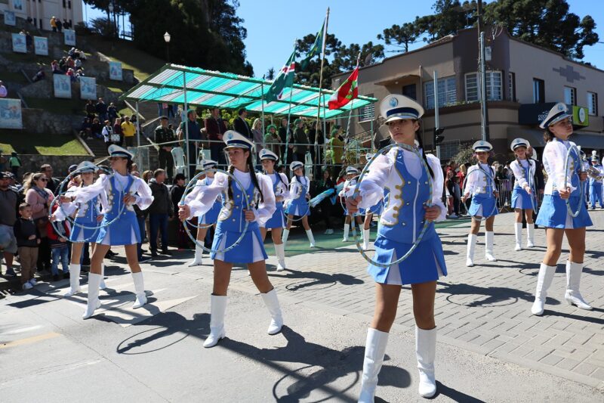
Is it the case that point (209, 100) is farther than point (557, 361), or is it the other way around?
point (209, 100)

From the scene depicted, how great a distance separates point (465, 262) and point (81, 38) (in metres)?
52.9

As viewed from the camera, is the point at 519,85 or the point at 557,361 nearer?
the point at 557,361

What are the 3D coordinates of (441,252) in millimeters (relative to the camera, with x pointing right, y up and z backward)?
(1106, -408, -3670)

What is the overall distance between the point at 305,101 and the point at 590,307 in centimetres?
1443

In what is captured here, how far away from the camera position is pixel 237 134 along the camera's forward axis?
508 cm

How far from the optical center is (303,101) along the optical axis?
18.5 m

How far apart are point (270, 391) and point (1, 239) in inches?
286

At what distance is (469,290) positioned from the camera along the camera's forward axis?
22.1 feet

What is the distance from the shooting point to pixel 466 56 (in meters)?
27.5

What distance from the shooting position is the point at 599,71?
37.3 m

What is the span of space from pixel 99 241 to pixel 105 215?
40cm

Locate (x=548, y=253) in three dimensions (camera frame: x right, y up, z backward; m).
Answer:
(2.91, -0.61, -5.46)

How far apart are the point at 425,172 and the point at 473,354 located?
6.15 ft

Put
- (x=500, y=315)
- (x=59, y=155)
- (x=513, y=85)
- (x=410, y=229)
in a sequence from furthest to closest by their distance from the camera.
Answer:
1. (x=513, y=85)
2. (x=59, y=155)
3. (x=500, y=315)
4. (x=410, y=229)

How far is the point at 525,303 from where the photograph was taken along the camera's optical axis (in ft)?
19.5

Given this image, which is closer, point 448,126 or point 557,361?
point 557,361

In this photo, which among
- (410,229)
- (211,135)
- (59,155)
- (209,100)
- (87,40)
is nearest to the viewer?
(410,229)

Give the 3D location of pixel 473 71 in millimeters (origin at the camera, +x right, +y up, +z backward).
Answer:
(10154, 7711, -27453)

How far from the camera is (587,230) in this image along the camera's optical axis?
12609mm

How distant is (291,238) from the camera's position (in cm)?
1432

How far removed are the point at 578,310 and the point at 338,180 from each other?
9.93 metres

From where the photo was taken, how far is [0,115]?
986 inches
